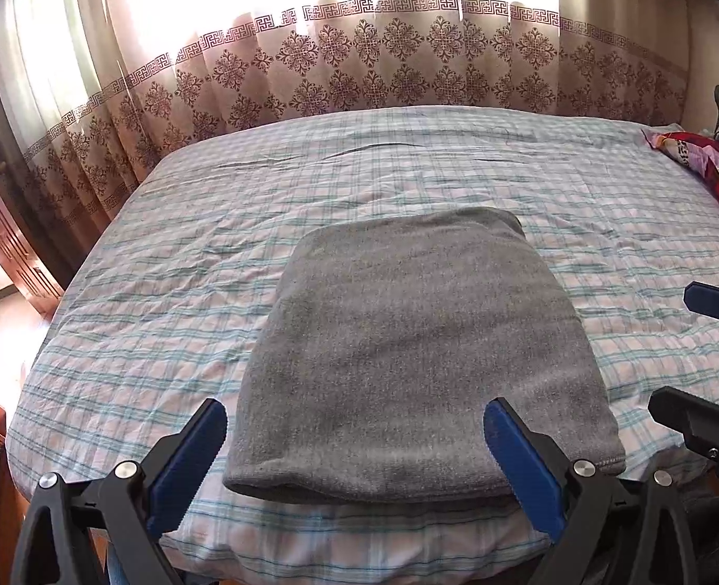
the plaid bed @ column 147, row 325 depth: 31.9 cm
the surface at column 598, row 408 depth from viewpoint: 14.5 cm
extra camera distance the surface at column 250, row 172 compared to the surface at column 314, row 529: 39.5 cm
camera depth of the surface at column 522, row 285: 23.1 cm
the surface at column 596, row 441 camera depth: 12.9 cm
